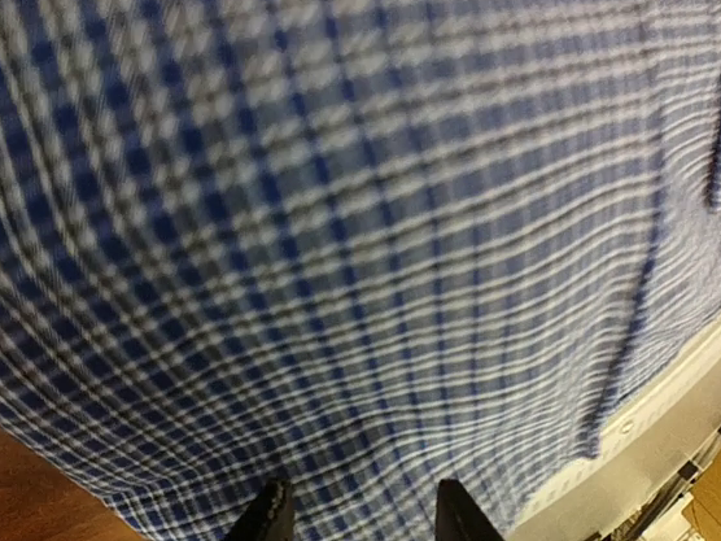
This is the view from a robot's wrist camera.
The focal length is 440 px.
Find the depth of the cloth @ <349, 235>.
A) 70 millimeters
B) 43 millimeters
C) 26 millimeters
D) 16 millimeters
A
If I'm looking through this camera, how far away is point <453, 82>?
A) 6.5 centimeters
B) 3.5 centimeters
A
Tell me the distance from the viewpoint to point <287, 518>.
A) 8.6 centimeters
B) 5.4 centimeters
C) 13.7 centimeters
A
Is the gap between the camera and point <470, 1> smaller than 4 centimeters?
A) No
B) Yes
A
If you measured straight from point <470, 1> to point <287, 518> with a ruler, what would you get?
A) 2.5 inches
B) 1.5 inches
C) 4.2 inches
C
